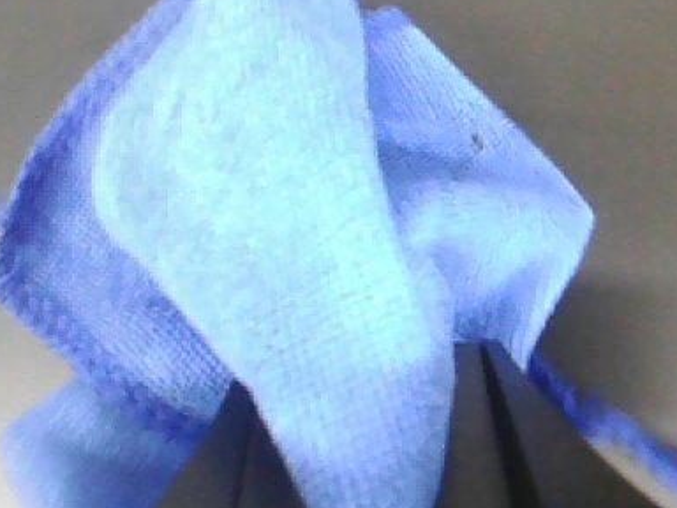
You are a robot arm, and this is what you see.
distance from camera to pixel x=111, y=270? [mm] A rough figure will do. Use a full sentence.
Answer:
The scene depth at pixel x=111, y=270 is 138 mm.
distance from camera to pixel x=547, y=357? [mm] A rough figure will do. Use a full sentence.
Answer:
The scene depth at pixel x=547, y=357 is 158 mm.
distance from camera to pixel x=226, y=97? [mm] A rough figure will do. Use a full sentence.
Answer:
The scene depth at pixel x=226, y=97 is 114 mm.
distance from camera to pixel x=120, y=364? [mm] A rough figure will do. Use a full sentence.
Answer:
The scene depth at pixel x=120, y=364 is 139 mm.
distance from camera to pixel x=129, y=189? [mm] A rough figure will do. Use a full sentence.
Answer:
The scene depth at pixel x=129, y=189 is 121 mm.
distance from camera to pixel x=244, y=164? [mm] A rough figure will do. Use a full sentence.
Answer:
The scene depth at pixel x=244, y=164 is 108 mm.
How far do you reckon pixel x=547, y=357 is from pixel x=129, y=189? [mm] A rough figure will do. Use a full sentence.
Answer:
The distance of pixel x=547, y=357 from pixel x=129, y=189 is about 81 mm.
